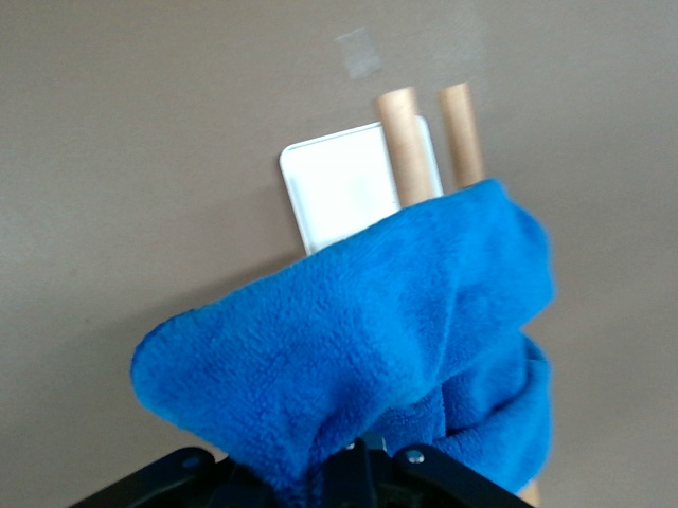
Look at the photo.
| additional distance the surface at <631, 31> beyond the surface at <209, 118> | 67 mm. |
| the surface at <572, 271>-the surface at <279, 411> closer to camera | The surface at <279, 411>. |
| 3D distance between the surface at <224, 493> and the surface at <209, 118> | 230 mm. |
| the surface at <119, 309> depth (from camera) | 262 mm. |
| the surface at <224, 493>-the surface at <646, 419> closer to camera | The surface at <224, 493>. |
| estimated 3D distance, the surface at <119, 309> to the surface at <279, 411> | 204 mm. |
